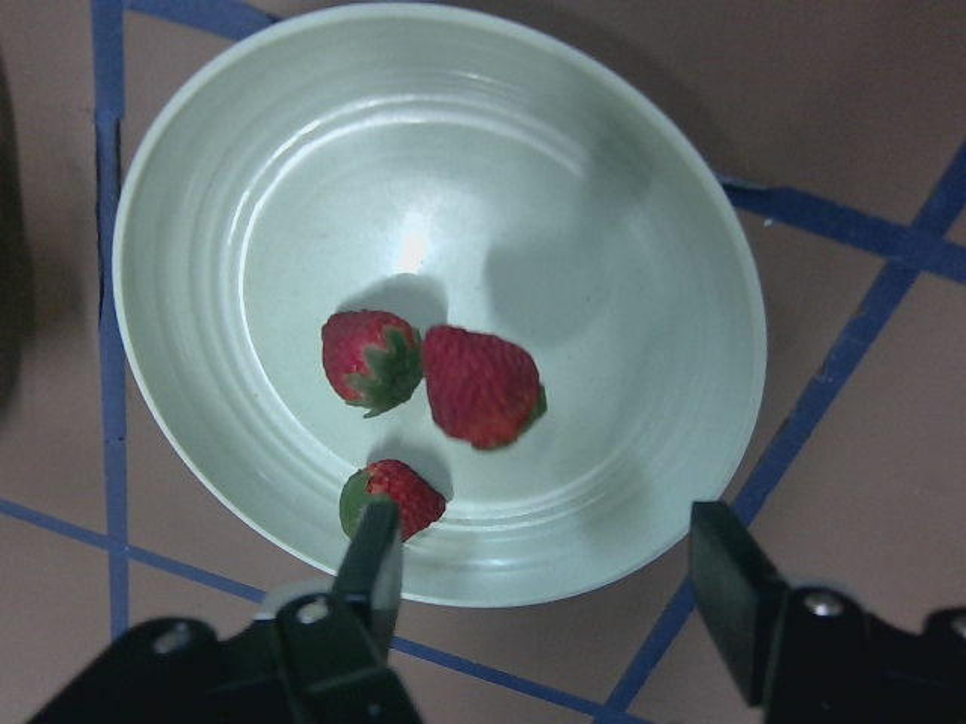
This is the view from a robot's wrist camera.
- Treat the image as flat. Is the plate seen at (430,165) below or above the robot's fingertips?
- In the image, the plate seen at (430,165) is above the robot's fingertips.
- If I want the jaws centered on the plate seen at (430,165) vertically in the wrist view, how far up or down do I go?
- Roughly 3.3 inches up.
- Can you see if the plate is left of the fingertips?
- yes
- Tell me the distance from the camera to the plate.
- Maybe 7.8 inches.
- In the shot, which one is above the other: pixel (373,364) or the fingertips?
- In the shot, pixel (373,364) is above the fingertips.
